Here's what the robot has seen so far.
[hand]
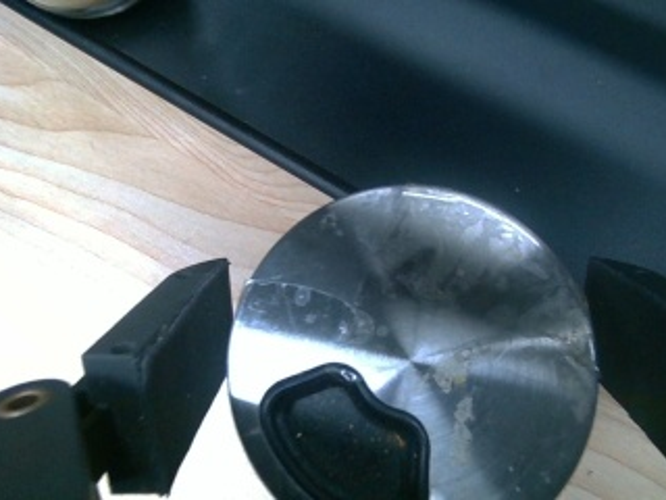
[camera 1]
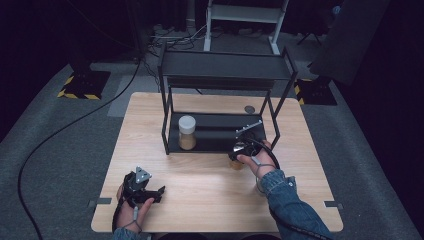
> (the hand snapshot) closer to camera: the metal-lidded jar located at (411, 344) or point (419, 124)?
the metal-lidded jar located at (411, 344)
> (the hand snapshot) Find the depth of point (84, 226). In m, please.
0.241 meters
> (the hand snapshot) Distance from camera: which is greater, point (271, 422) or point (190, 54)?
point (190, 54)
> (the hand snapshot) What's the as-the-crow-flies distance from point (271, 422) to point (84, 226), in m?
0.206 meters
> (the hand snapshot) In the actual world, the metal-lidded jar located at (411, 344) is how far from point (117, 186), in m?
0.213 meters
